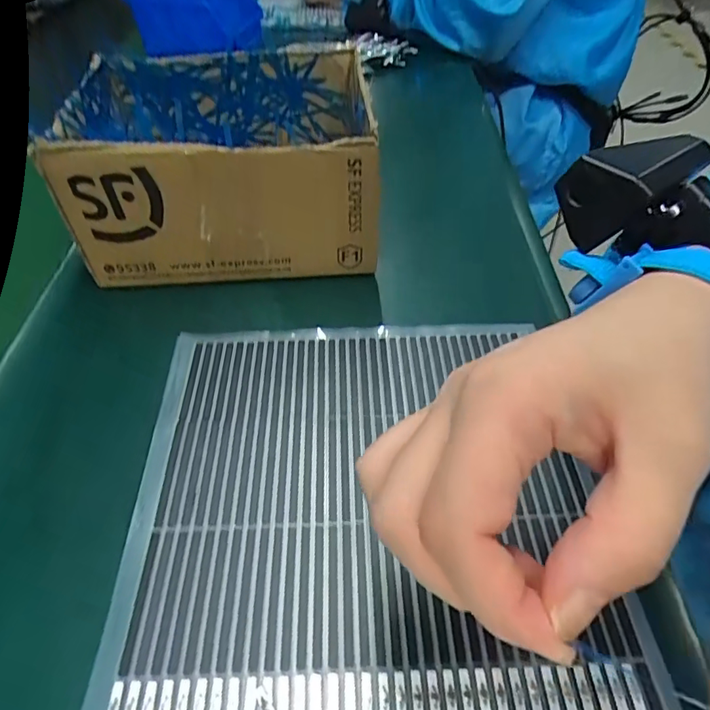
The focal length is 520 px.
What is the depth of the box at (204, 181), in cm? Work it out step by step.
Opposite edges: (31, 156), (380, 156)
Actual size ≈ 25.9 cm
Size in the image = 380 - 31 = 349 px
Depth = focal length · actual size / size in the image = 520 · 25.9 / 349 = 38.6 cm
